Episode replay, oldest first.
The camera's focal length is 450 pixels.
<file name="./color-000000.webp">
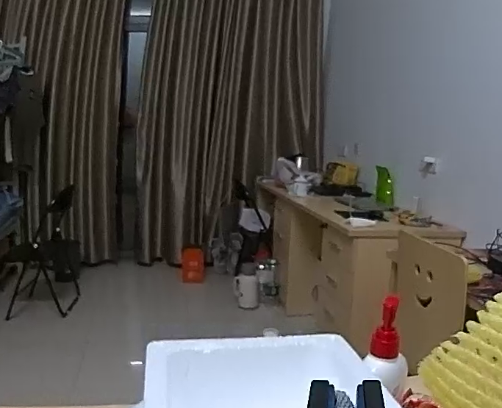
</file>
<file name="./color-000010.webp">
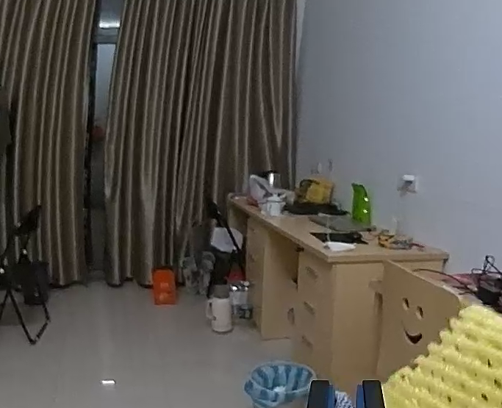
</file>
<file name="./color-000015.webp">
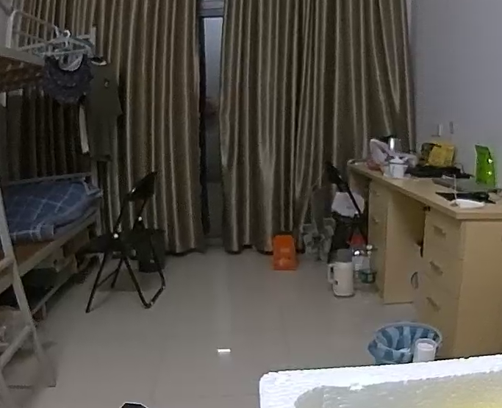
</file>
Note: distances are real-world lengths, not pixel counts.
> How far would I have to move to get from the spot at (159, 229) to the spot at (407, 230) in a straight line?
Roughly 1.83 m.
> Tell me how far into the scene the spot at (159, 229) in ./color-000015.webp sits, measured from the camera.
Roughly 3.36 m.
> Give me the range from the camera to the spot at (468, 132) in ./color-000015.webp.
Roughly 2.49 m.
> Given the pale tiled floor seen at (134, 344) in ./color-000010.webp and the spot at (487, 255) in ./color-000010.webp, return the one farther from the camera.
The pale tiled floor seen at (134, 344) in ./color-000010.webp.
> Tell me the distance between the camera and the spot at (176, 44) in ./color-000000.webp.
Roughly 3.46 m.
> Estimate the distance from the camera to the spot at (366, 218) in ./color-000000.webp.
Roughly 2.00 m.
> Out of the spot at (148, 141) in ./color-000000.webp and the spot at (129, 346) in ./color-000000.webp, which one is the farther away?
The spot at (148, 141) in ./color-000000.webp.
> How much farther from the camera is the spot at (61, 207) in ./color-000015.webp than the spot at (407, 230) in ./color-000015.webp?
Roughly 0.51 m.
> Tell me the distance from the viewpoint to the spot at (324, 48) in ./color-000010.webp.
Roughly 3.22 m.
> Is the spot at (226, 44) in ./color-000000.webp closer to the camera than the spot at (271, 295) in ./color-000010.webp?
No.
